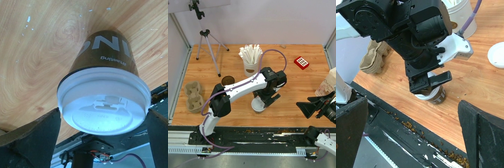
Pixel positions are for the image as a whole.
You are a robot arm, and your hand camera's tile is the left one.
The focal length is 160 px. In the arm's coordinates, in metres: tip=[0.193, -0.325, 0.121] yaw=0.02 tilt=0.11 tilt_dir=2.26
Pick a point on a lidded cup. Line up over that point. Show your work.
Lidded cup: at (104, 102)
Going straight down, the gripper lands at: (103, 111)
Offset right in the picture ≈ 0.000 m
Offset up in the picture ≈ 0.024 m
Picture right, in the arm's axes = (cos(yaw), sin(yaw)) = (cos(0.02), sin(0.02)) = (1.000, 0.020)
Picture up, in the arm's axes = (-sin(yaw), cos(yaw)) = (-0.020, 1.000)
Move = offset right × picture right + offset up × picture up = 0.000 × (1.000, 0.020) + 0.024 × (-0.020, 1.000) = (0.000, 0.024) m
New position = tip + move = (0.193, -0.325) + (0.000, 0.024) = (0.193, -0.301) m
Length of the move = √(0.000² + 0.024²) = 0.024 m
Lined up to begin with (within 0.02 m)? 0.024 ≥ 0.02, so no
